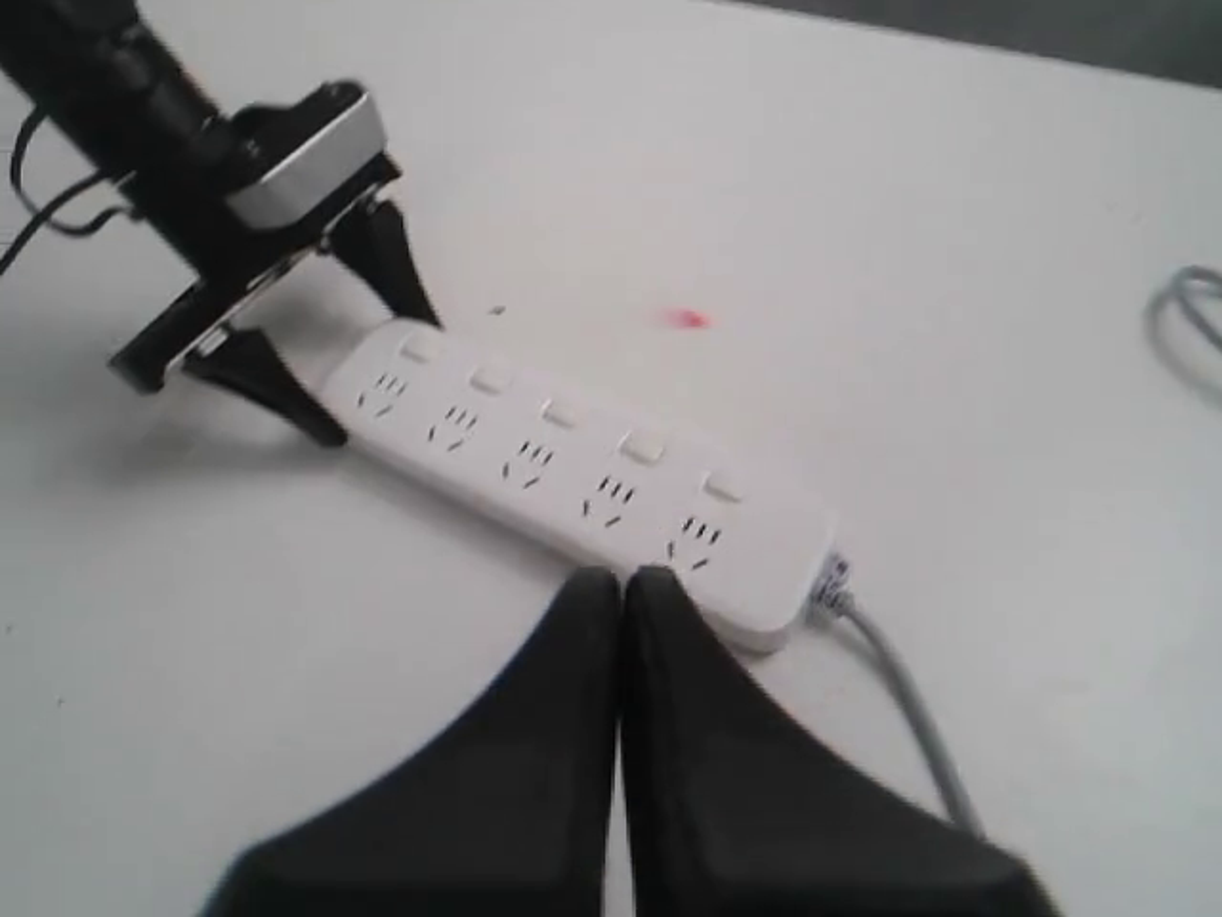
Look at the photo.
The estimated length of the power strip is 24.1cm.
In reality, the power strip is 6.9cm wide.
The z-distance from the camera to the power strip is 39.8cm.
